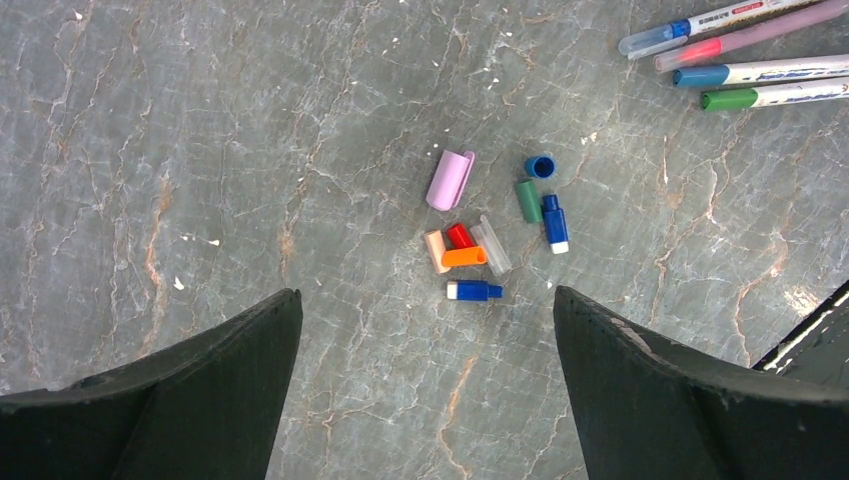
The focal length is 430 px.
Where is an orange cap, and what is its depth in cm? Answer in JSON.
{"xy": [461, 257], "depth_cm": 30.3}
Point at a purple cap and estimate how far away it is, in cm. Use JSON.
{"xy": [455, 164], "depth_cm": 29.1}
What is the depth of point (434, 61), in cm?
30.0
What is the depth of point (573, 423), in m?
0.34
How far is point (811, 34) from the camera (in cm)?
28.3
